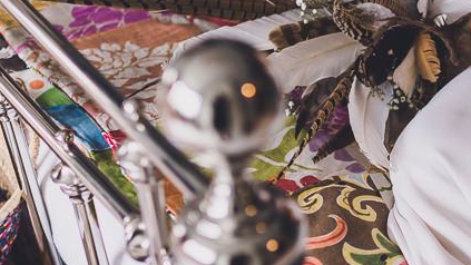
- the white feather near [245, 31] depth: 1.3 m
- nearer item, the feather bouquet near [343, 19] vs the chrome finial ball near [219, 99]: The chrome finial ball
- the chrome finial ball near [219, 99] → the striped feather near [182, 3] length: 0.4 m
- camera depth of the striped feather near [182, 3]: 1.3 m
